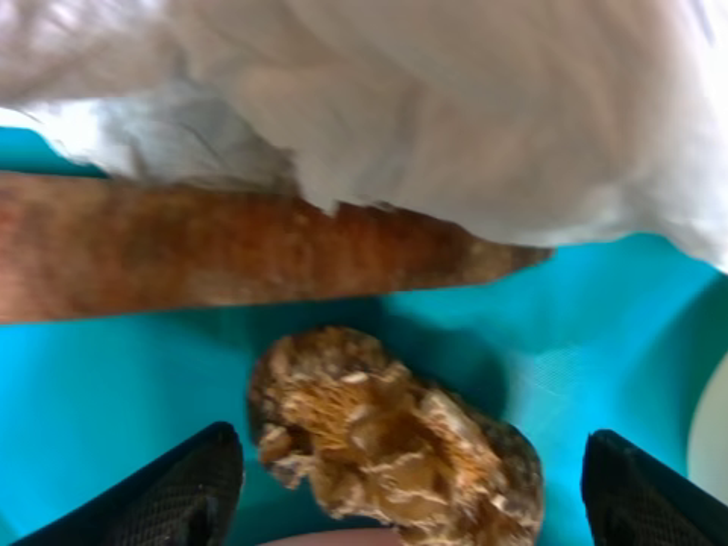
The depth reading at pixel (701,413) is 4.0 inches.
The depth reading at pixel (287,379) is 3.8 inches.
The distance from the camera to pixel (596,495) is 3.4 inches.
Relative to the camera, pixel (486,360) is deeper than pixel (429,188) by 2.0 inches.
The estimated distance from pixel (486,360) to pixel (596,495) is 1.5 inches.
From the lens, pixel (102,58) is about 2.8 inches away.
